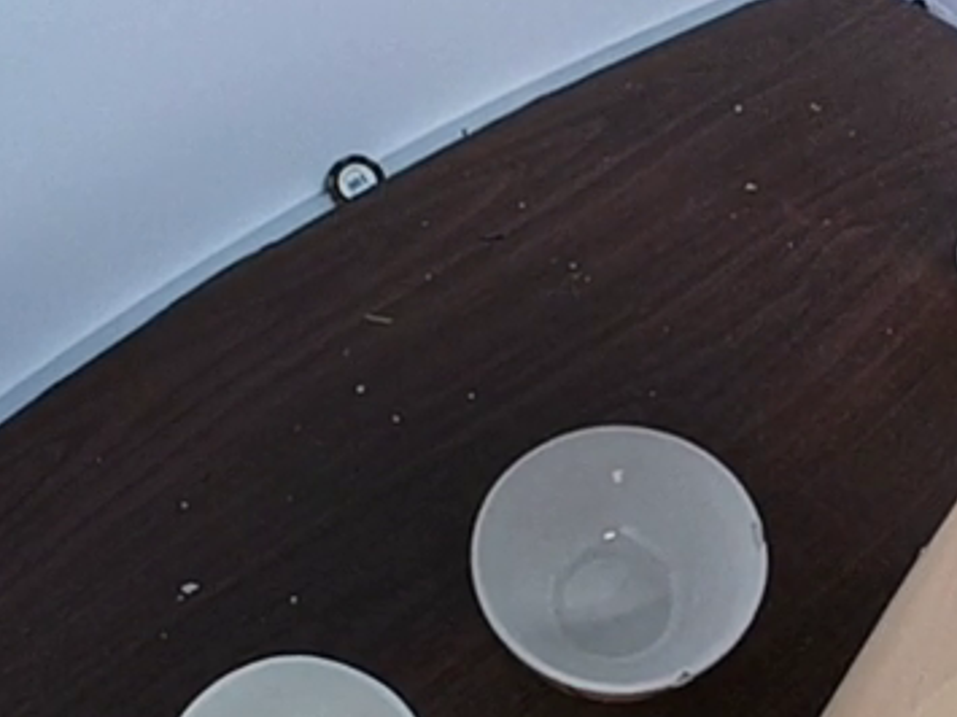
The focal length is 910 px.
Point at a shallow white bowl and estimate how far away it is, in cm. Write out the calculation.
Position in the image: (618, 540)
Edges: (520, 461), (719, 659)
Span in pixels = √((719 − 520)² + (659 − 461)²) = 281 px
Real span ≈ 11.5 cm
Distance = focal length × real span ÷ span in pixels = 910 × 11.5 ÷ 281 = 37.2 cm
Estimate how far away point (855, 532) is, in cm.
42.6
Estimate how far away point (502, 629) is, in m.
0.34
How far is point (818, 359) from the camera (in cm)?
47.8
